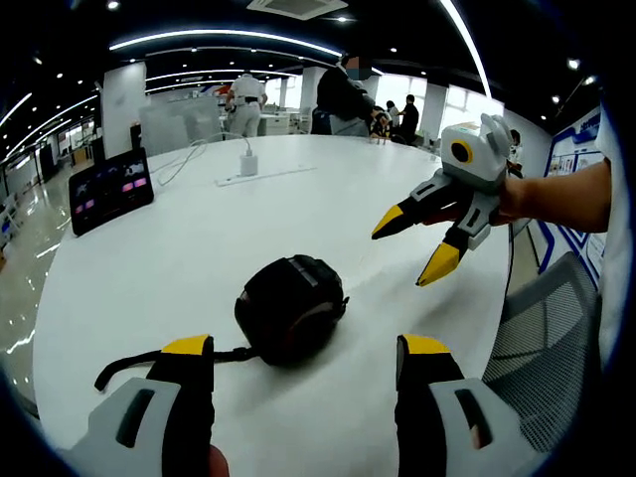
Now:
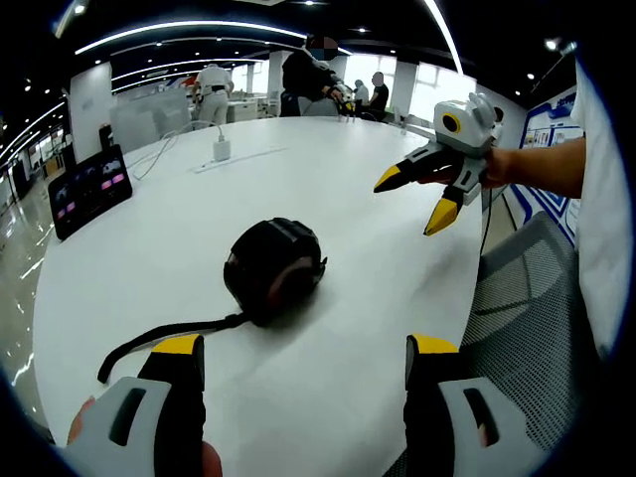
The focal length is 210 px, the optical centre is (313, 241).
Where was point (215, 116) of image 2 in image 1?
[246, 127]
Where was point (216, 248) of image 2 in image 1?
[232, 272]
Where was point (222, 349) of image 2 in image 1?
[229, 380]
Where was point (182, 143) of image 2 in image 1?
[209, 153]
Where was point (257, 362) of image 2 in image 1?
[262, 398]
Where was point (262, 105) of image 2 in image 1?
[294, 120]
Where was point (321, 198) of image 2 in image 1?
[348, 226]
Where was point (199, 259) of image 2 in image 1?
[213, 281]
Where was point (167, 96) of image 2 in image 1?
[200, 103]
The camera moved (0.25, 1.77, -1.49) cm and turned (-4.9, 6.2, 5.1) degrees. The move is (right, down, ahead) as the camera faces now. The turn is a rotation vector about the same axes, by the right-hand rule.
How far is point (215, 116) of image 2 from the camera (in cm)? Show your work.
Same point in image 1: (246, 127)
Lens distortion: too large to triangulate
Estimated depth ≈ 204.2 cm
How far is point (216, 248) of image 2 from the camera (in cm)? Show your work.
Same point in image 1: (232, 272)
Lens distortion: too large to triangulate
Estimated depth ≈ 24.7 cm
